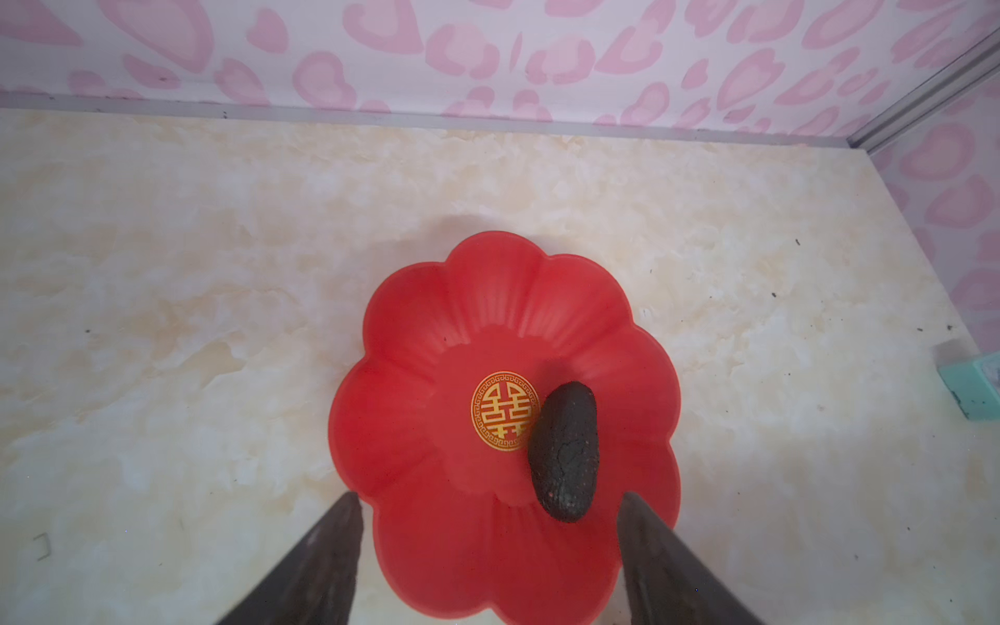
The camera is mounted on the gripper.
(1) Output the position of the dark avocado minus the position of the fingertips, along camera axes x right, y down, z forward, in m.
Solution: (0.053, 0.042, 0.149)
